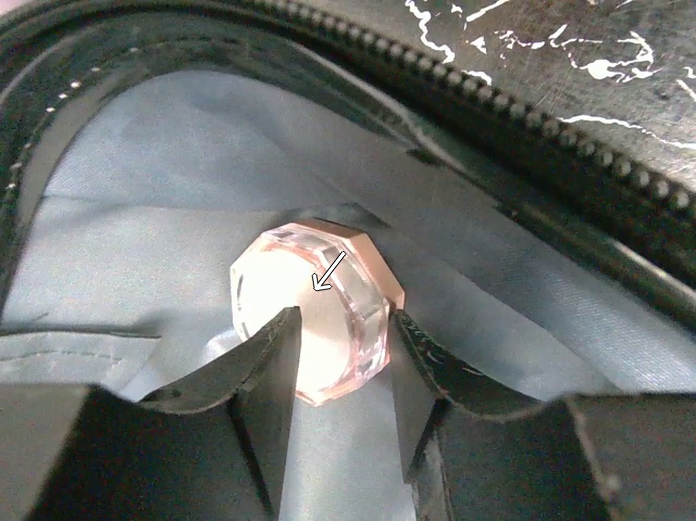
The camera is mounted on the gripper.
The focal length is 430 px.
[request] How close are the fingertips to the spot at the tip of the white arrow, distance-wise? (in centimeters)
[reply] 1.6 centimeters
